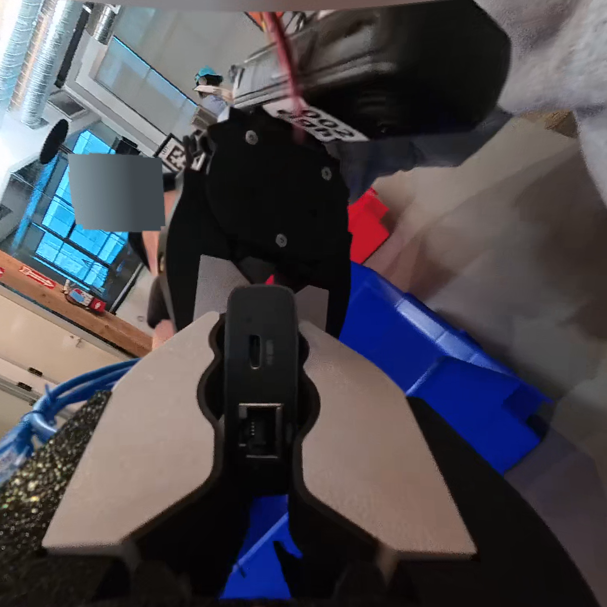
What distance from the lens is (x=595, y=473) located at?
21.1 centimetres

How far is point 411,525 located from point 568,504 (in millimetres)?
196

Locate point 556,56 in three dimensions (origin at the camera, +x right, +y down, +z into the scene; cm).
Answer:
(7.7, -7.6, 14.9)

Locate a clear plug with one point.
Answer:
(1, 460)

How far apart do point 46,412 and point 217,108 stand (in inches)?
153.60

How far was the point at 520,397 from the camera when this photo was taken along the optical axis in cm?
21.9

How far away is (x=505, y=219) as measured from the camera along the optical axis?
1.238ft

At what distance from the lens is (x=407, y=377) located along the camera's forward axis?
349mm

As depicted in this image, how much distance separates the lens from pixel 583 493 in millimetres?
209

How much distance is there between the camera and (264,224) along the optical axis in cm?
17.3

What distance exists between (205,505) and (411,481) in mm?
37

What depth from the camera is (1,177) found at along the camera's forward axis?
417.3 cm

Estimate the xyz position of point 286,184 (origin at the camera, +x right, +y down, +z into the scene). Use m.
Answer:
(-0.009, -0.049, 0.181)

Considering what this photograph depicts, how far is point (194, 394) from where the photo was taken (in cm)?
8.9
